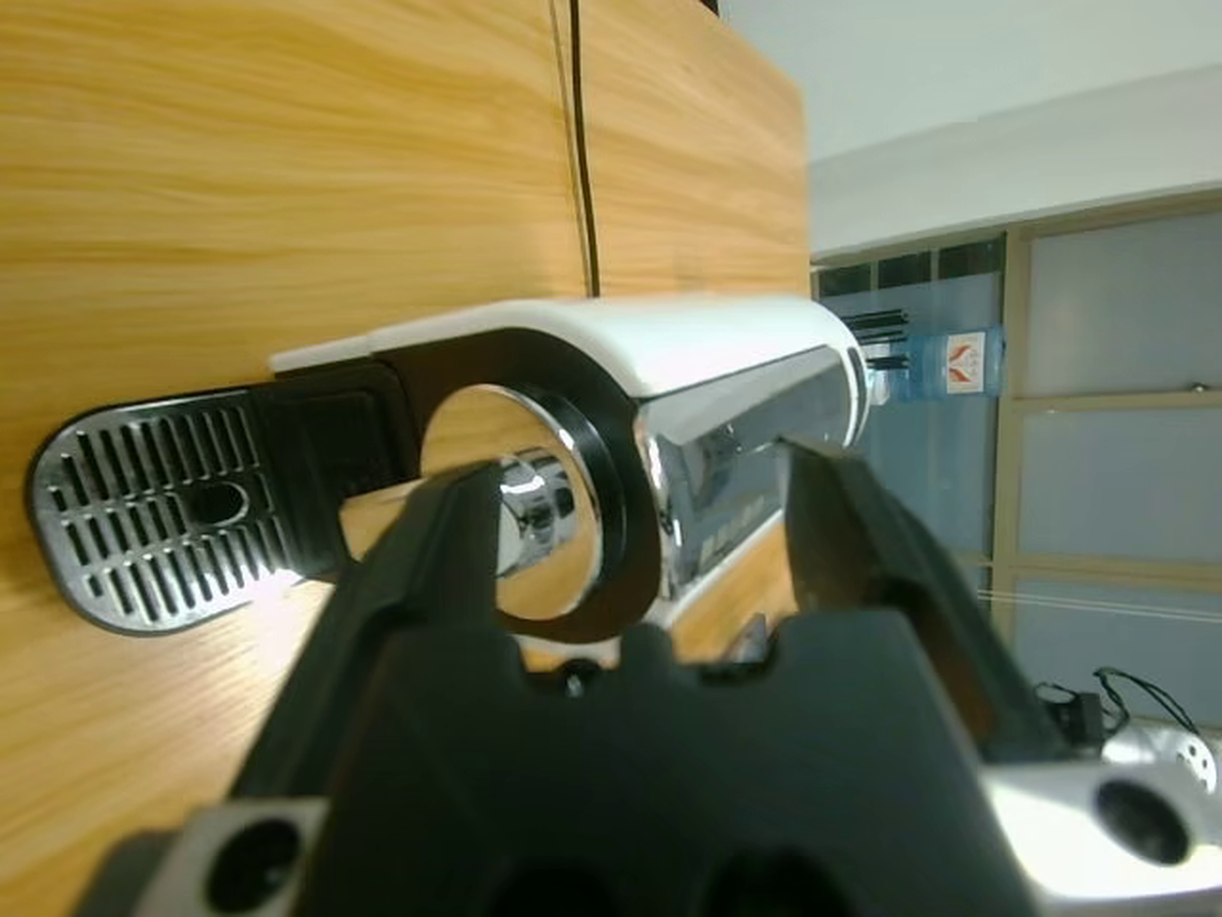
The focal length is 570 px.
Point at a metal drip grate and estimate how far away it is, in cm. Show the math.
Position in the image: (155, 511)
Endpoints: (125, 408), (187, 624)
Apparent size = √((187 − 125)² + (624 − 408)²) = 225 px
Actual size ≈ 8.1 cm
Distance from the camera = focal length × actual size ÷ apparent size = 570 × 8.1 ÷ 225 = 20.5 cm
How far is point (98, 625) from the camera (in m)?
0.191
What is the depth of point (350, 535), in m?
0.221
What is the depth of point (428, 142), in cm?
31.8
